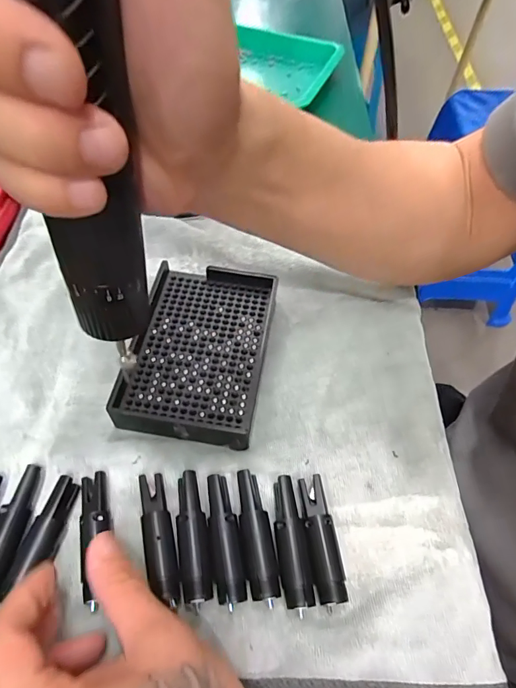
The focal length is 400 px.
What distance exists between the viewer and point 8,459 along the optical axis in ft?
0.749

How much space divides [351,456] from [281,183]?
16.1 cm

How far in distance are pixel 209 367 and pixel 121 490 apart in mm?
99

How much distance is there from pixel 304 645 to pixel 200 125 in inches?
9.06

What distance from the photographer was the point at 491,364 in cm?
133.4

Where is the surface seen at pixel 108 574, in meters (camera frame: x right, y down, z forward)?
(-0.068, 0.106, 0.159)

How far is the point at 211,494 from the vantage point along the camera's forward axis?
0.215 metres

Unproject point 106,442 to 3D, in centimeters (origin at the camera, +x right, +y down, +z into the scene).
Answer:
(-9.6, 6.6, 24.0)

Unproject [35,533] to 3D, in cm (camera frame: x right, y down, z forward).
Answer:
(-12.1, 10.4, 19.3)

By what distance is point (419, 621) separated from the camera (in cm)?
18.9

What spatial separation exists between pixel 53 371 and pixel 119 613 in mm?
187

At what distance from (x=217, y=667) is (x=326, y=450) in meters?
0.144

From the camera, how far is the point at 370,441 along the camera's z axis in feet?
0.854

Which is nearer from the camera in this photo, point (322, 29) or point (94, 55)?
point (94, 55)

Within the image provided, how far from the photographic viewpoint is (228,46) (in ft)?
0.464

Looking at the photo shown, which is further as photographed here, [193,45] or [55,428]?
[55,428]

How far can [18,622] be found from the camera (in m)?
0.135

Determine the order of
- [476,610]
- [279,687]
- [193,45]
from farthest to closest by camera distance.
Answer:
[476,610] → [279,687] → [193,45]

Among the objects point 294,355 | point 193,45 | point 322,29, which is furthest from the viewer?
point 322,29

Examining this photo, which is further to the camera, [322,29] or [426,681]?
[322,29]

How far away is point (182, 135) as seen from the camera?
15.4cm

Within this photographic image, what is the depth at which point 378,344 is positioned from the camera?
1.021 feet

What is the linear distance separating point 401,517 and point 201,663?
14.5 cm
